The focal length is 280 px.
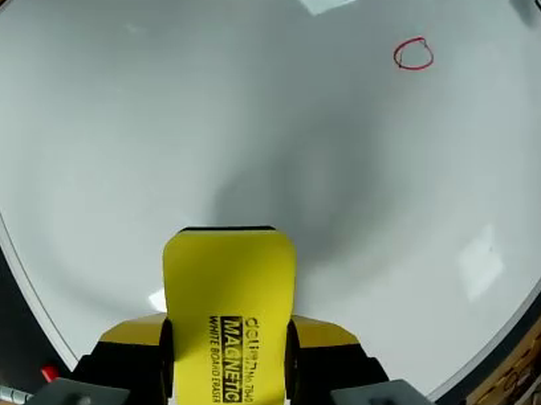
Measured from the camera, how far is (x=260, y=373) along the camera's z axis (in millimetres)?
90

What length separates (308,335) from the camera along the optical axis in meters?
0.085

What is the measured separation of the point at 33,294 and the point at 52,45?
0.692 feet

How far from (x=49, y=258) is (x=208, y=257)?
6.19 inches

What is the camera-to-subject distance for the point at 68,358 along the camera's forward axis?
0.519 ft

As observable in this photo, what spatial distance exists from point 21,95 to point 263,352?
25.6 cm

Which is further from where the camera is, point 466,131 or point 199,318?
point 466,131

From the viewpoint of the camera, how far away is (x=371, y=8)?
165mm

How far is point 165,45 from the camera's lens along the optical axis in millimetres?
158

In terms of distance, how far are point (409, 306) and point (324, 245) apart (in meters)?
0.082

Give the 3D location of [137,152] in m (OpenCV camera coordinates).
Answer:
(-0.082, -0.031, 0.158)

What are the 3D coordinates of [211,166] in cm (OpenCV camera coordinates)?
(-3.5, -2.2, 16.1)

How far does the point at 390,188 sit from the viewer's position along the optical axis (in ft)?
0.550

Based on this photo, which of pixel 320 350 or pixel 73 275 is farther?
pixel 73 275

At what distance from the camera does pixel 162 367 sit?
0.068 metres

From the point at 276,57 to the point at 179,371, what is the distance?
0.178 meters

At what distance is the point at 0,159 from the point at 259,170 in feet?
0.719

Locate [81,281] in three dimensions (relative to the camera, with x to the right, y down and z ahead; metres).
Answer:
(-0.130, 0.057, 0.158)

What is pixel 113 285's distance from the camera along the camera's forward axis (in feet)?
0.522

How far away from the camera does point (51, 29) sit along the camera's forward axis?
0.495 ft
